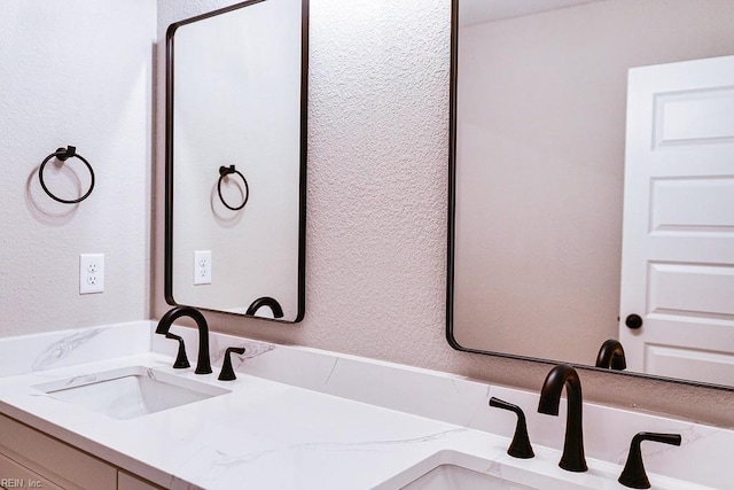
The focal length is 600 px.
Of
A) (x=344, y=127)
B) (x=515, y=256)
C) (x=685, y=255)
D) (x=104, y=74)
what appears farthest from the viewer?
(x=104, y=74)

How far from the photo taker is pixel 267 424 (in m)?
1.27

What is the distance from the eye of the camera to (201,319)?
165cm

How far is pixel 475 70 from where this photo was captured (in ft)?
4.14

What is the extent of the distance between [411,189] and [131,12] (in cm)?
113

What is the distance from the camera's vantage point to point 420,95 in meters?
1.36

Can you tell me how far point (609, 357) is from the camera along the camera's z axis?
1.12 m

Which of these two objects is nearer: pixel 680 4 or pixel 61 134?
pixel 680 4

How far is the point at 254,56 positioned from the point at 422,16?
56 cm

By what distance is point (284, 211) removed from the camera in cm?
161

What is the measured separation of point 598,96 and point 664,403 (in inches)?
22.6

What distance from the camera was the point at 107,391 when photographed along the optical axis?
5.47 ft

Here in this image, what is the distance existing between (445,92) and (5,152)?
3.79 feet

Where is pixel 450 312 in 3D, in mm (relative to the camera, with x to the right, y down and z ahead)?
(181, 147, 1304)

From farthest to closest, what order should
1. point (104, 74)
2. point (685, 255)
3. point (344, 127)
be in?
1. point (104, 74)
2. point (344, 127)
3. point (685, 255)

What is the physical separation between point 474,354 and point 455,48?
2.16 feet

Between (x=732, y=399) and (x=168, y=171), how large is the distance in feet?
5.25

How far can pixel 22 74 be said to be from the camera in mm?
1603

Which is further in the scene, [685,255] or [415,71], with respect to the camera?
[415,71]

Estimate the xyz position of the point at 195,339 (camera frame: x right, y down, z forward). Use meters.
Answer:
(-0.51, 0.28, 1.79)

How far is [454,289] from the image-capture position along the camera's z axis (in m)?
1.30

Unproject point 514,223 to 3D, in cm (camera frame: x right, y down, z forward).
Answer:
(30, -4, 122)
